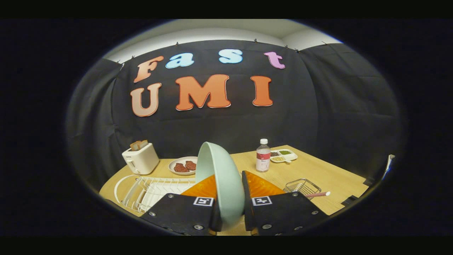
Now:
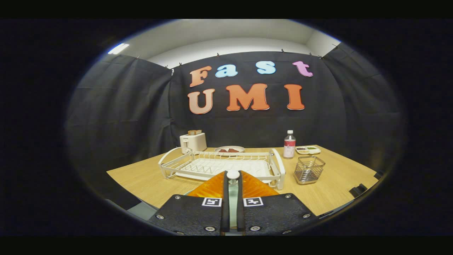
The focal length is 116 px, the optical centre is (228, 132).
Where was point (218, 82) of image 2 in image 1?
[167, 74]
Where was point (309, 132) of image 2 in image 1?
[278, 132]
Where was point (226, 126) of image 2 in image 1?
[177, 131]
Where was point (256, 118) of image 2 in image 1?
[214, 118]
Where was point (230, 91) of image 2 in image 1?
[181, 85]
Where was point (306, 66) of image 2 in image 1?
[279, 58]
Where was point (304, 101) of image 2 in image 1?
[272, 96]
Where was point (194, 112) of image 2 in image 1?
[138, 115]
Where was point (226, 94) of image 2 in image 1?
[176, 89]
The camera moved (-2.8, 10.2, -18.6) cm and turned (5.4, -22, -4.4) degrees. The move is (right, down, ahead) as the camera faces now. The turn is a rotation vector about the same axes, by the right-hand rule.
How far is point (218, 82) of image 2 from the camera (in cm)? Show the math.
In image 1: (167, 74)
Lens distortion: too large to triangulate
Depth ≈ 97.0 cm
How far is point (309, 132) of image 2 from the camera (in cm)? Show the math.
In image 1: (278, 132)
Lens distortion: too large to triangulate
Depth ≈ 78.7 cm
